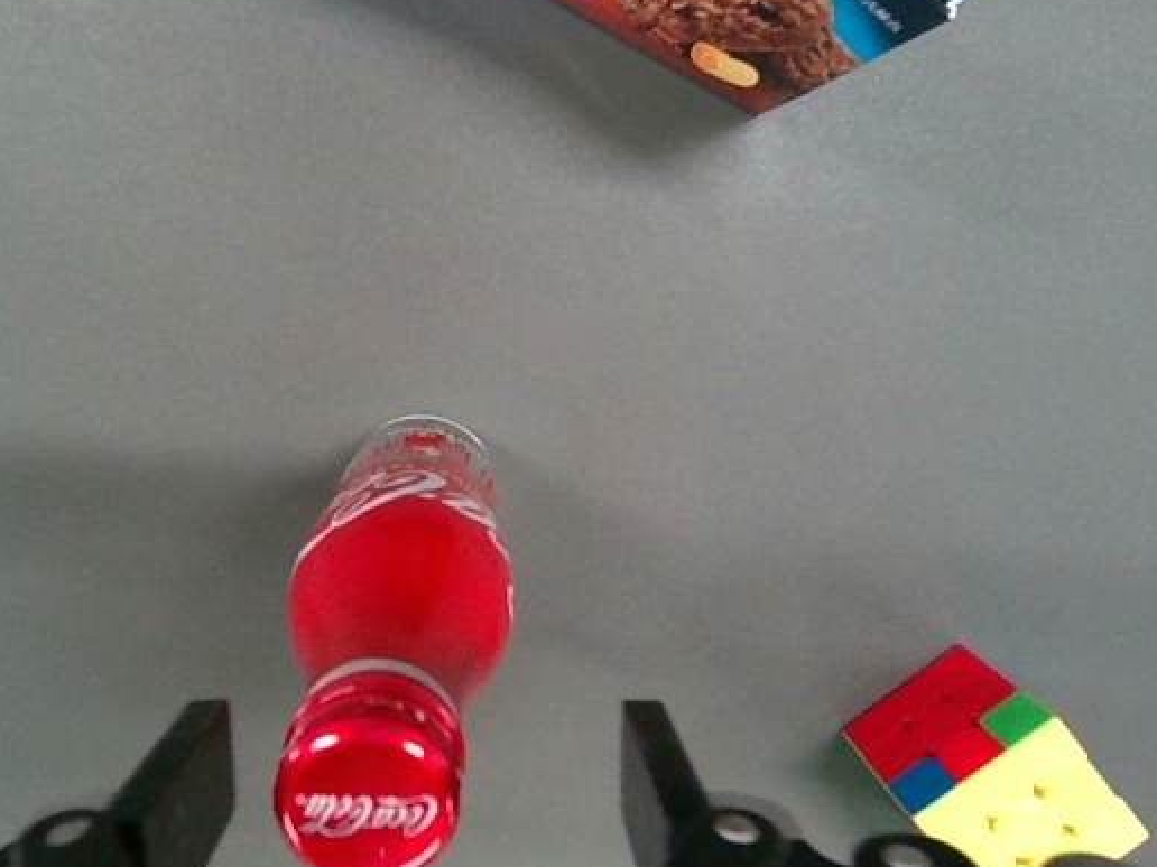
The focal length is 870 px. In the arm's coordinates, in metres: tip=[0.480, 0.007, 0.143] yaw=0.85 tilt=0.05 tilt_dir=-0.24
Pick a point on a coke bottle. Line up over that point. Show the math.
Coke bottle: at (400, 592)
Going straight down, the gripper lands at: (416, 732)
Error right in the picture ~ -0.002 m
Error up in the picture ~ 0.022 m
Picture right, in the arm's axes = (cos(yaw), sin(yaw)) = (cos(0.85), sin(0.85)) = (0.660, 0.751)
Picture up, in the arm's axes = (-sin(yaw), cos(yaw)) = (-0.751, 0.660)
Move = error right * picture right + error up * picture up = -0.002 * (0.660, 0.751) + 0.022 * (-0.751, 0.660) = (-0.018, 0.013) m
Target = tip + move = (0.480, 0.007) + (-0.018, 0.013) = (0.462, 0.020) m
Length of the move = sqrt((-0.018)**2 + 0.013**2) = 0.022 m
Lined up before the move (within 0.02 m)? 0.022 >= 0.02, so no
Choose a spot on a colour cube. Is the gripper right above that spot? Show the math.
Colour cube: at (974, 774)
Going straight down, the gripper lands at: (416, 732)
Error right in the picture ~ 0.169 m
Error up in the picture ~ -0.077 m
Picture right, in the arm's axes = (cos(yaw), sin(yaw)) = (cos(0.85), sin(0.85)) = (0.660, 0.751)
Picture up, in the arm's axes = (-sin(yaw), cos(yaw)) = (-0.751, 0.660)
Move = error right * picture right + error up * picture up = 0.169 * (0.660, 0.751) + (-0.077) * (-0.751, 0.660) = (0.169, 0.076) m
Target = tip + move = (0.480, 0.007) + (0.169, 0.076) = (0.649, 0.083) m
Length of the move = sqrt(0.169**2 + 0.076**2) = 0.185 m
Lined up (within 0.02 m)? 0.185 >= 0.02, so no
